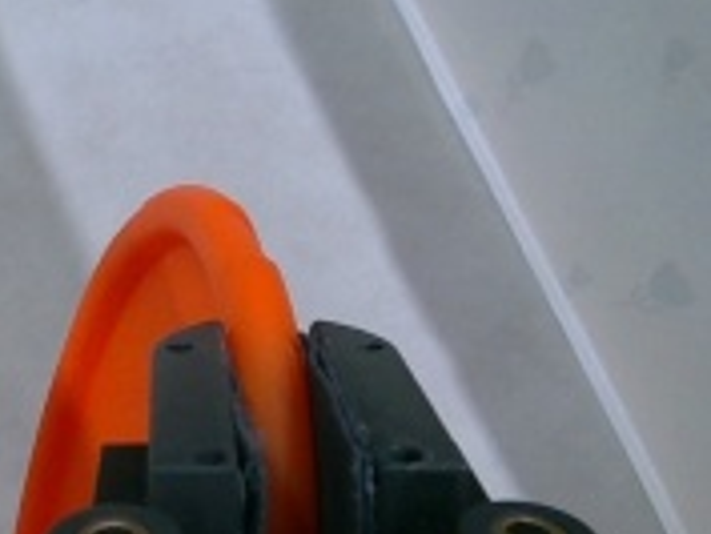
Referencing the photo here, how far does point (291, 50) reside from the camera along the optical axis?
1.255 feet

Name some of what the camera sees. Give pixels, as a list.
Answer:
- orange disc (122, 395)

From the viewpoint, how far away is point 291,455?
0.302 feet

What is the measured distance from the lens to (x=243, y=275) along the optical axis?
0.125 m

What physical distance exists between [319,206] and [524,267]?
90mm

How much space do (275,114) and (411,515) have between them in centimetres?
30.4

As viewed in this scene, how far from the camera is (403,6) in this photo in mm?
411

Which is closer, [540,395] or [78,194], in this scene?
[78,194]

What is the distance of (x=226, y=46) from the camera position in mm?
372

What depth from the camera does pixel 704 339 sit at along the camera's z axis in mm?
333

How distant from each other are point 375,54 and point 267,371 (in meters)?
0.313

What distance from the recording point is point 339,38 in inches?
15.52

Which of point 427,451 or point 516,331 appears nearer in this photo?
point 427,451

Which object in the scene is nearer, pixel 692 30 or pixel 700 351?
pixel 692 30

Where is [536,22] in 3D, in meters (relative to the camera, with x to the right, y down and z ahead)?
(0.067, -0.093, 0.360)

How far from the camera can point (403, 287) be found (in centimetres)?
35.8

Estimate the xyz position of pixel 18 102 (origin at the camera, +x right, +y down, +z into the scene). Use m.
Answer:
(-0.131, -0.065, 0.327)

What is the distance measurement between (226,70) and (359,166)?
0.068 meters
